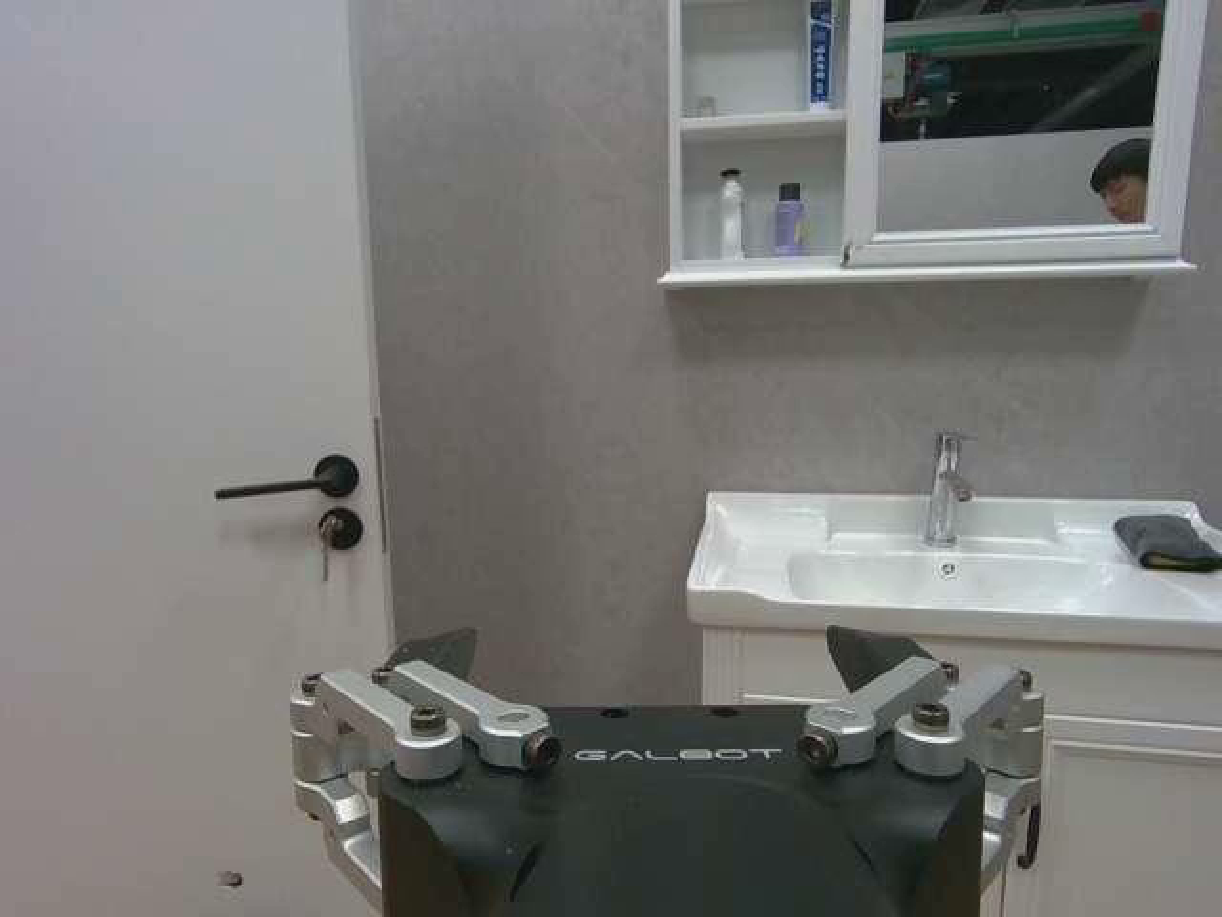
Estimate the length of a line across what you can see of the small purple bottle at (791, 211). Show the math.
Physical size: about 11.6 cm
Edges: (791, 184), (791, 255)
Size in pixels = 255 - 184 = 71 px
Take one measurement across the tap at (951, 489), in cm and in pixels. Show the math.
Physical size: about 19.0 cm
Edges: (944, 546), (958, 434)
Size in pixels = sqrt((958 - 944)^2 + (546 - 434)^2) = 113 px
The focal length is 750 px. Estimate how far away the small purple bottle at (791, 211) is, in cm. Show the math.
Depth = focal length * physical size / size in pixels = 750 * 11.6 / 71 = 122.5 cm
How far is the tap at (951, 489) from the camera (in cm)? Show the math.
Depth = focal length * physical size / size in pixels = 750 * 19.0 / 113 = 126.1 cm
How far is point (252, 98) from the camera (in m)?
0.826
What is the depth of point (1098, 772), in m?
0.899
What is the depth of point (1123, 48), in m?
1.083
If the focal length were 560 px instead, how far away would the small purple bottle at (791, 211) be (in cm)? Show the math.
Depth = focal length * physical size / size in pixels = 560 * 11.6 / 71 = 91.5 cm
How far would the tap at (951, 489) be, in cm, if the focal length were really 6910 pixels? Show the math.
Depth = focal length * physical size / size in pixels = 6910 * 19.0 / 113 = 1161.9 cm
